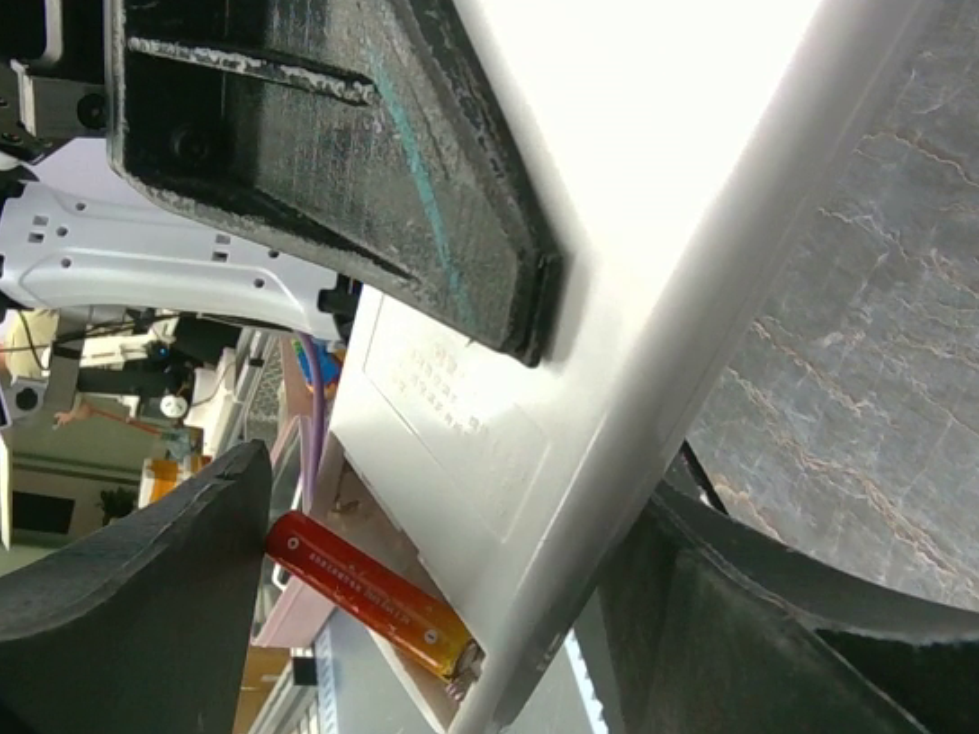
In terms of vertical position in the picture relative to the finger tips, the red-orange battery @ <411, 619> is further down.
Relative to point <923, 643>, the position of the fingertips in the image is higher.
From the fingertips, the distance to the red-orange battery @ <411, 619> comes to 1.3 inches.
